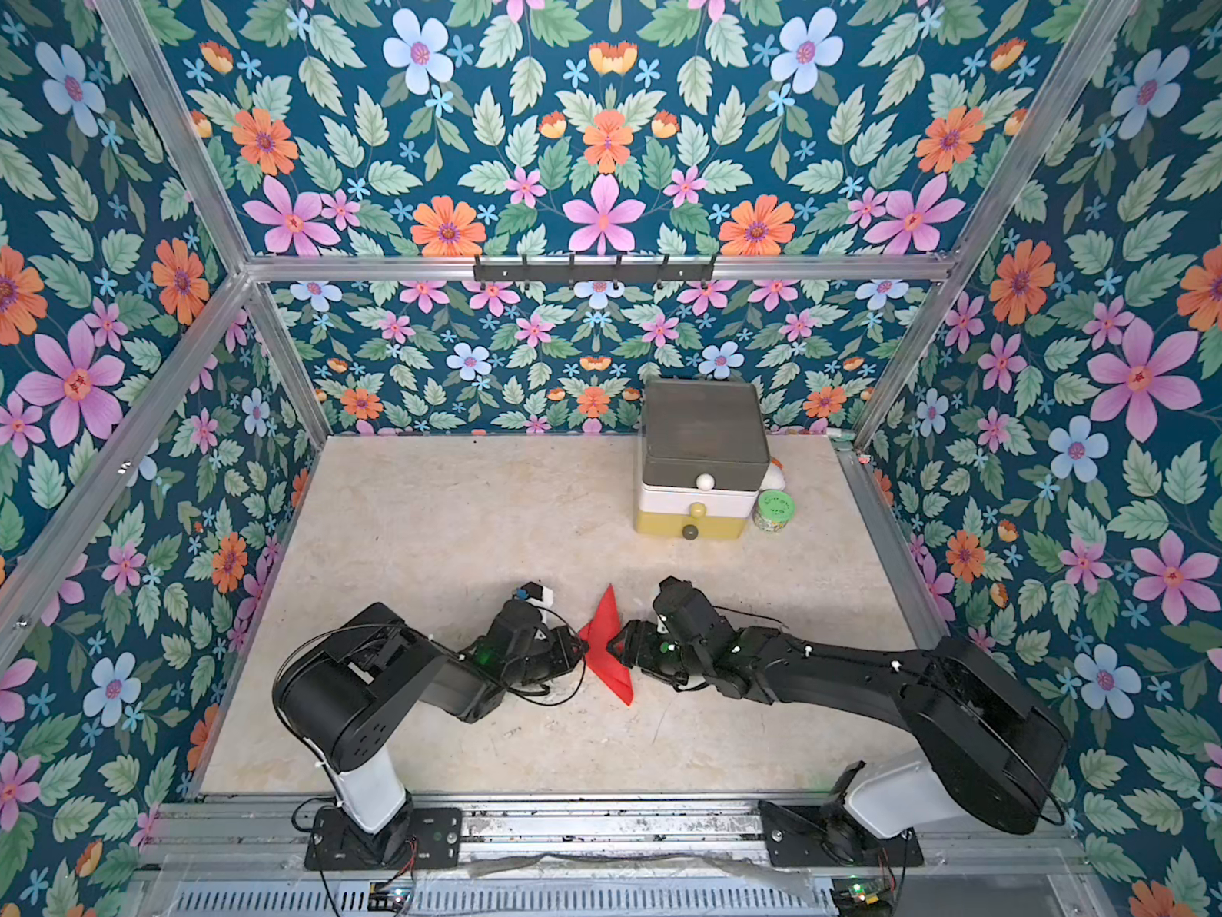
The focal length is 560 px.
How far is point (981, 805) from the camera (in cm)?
45.5
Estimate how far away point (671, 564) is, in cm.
102.7
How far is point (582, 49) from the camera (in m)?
0.72
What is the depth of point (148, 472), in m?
0.77
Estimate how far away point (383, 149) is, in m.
0.81
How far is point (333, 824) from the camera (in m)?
0.76
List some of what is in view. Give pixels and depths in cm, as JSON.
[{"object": "small three-drawer cabinet", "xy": [704, 453], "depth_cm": 91.8}, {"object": "white orange object behind cabinet", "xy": [775, 477], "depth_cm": 109.5}, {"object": "green lidded jar", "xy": [774, 509], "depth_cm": 104.5}, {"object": "black hook rail", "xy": [524, 271], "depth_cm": 94.6}]
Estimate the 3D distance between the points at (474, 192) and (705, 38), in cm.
36.9
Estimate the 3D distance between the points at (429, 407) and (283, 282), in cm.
35.4
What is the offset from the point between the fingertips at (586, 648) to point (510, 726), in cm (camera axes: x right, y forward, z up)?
-11.8, -7.3, -9.7
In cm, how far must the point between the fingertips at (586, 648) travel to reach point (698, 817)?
28.3
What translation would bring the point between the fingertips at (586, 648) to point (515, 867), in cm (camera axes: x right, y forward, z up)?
-10.1, -19.2, -23.0
